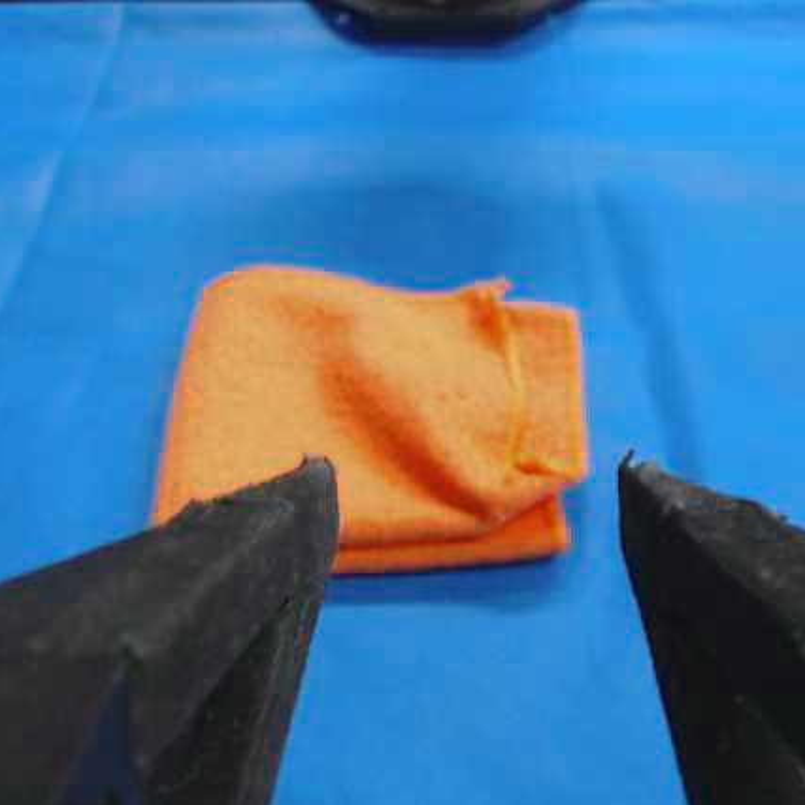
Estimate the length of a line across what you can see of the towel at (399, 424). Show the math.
True size ≈ 15.6 cm
Edge pixels: (169, 412), (585, 434)
Apparent size = sqrt((585 - 169)^2 + (434 - 412)^2) = 417 px
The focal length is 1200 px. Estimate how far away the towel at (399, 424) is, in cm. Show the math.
Depth = focal length * true size / apparent size = 1200 * 15.6 / 417 = 44.9 cm
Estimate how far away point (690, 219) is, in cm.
58.4
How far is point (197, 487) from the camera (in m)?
0.421
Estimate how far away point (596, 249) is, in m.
0.565
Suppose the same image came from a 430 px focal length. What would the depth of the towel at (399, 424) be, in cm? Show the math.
Depth = focal length * true size / apparent size = 430 * 15.6 / 417 = 16.1 cm
